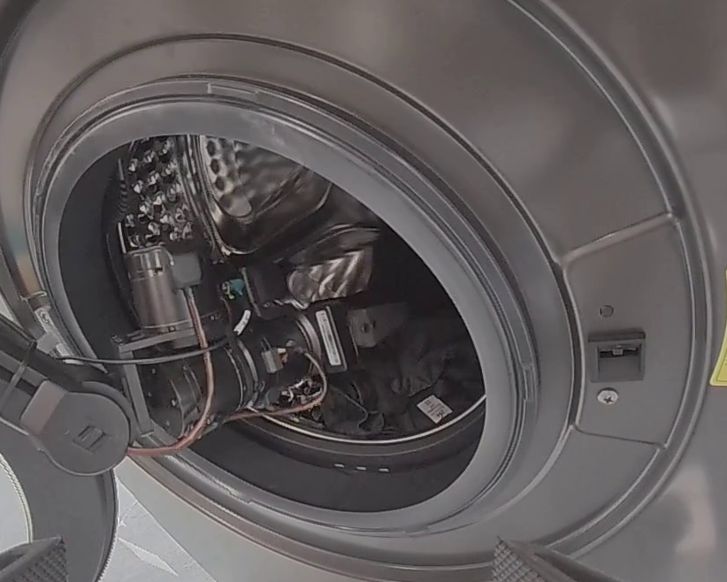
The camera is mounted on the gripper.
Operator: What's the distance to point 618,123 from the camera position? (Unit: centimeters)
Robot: 12.6 centimeters
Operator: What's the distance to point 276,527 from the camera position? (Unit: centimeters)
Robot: 38.0 centimeters
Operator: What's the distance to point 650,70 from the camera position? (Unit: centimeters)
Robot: 11.3 centimeters
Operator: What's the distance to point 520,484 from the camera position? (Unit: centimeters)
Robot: 23.5 centimeters
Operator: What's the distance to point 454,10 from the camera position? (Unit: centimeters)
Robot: 12.4 centimeters
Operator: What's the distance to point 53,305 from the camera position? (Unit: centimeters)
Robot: 29.1 centimeters
